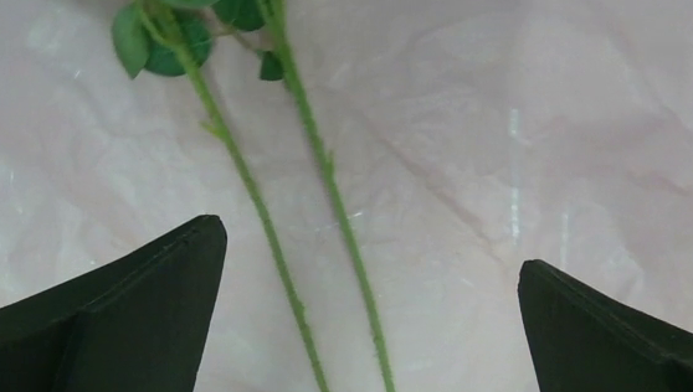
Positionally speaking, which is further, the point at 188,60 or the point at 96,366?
the point at 188,60

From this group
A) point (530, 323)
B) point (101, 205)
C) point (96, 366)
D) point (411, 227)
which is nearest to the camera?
point (96, 366)

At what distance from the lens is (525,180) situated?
1.062 feet

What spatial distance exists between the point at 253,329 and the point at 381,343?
0.081 m

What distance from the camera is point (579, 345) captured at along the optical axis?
0.105 m

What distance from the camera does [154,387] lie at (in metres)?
0.110

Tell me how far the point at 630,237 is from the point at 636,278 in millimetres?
28

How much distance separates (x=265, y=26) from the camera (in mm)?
272

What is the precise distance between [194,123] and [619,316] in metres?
0.239

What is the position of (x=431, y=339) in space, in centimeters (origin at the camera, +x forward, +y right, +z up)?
(34.7, 5.6, -9.4)

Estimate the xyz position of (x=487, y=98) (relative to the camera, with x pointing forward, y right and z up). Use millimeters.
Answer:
(308, 82, 56)

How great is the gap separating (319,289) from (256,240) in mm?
50

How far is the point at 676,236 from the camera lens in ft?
1.119

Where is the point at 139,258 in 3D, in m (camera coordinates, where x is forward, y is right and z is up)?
(0.115, -0.044, -0.013)

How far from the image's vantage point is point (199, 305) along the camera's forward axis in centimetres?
13.7

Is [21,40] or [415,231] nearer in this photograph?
[21,40]

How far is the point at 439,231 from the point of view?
326 millimetres

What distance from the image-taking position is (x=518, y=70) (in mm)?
306

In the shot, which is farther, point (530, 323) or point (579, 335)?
point (530, 323)

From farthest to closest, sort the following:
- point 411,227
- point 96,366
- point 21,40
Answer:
point 411,227 > point 21,40 > point 96,366

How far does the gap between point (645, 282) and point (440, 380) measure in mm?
149

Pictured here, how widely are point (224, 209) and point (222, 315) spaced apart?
2.65 inches

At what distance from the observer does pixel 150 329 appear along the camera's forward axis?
0.108m
